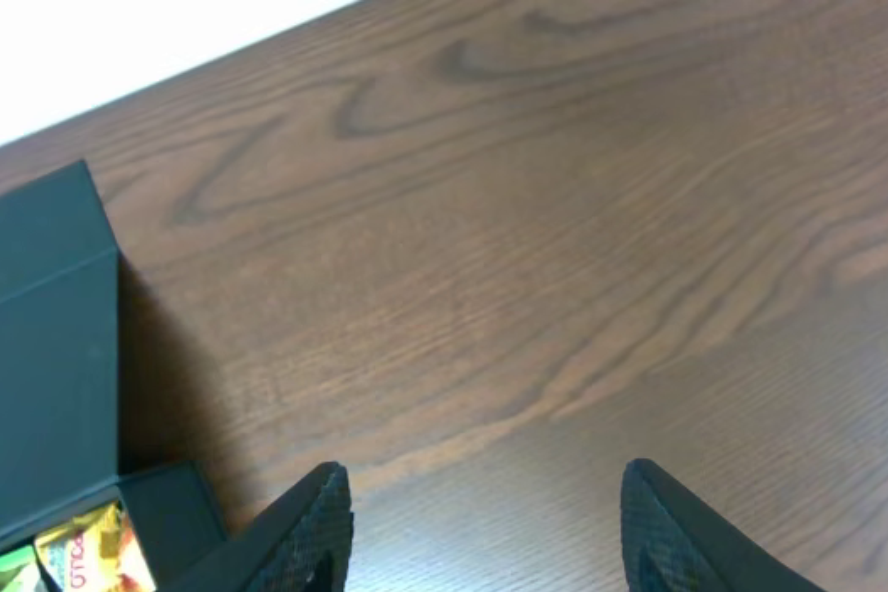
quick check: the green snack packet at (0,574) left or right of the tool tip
Left
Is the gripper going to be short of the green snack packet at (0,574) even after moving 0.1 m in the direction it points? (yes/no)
Yes
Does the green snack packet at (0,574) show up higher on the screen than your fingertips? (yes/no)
No
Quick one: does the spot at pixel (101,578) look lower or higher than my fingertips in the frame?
Lower
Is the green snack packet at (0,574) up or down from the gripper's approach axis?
Down
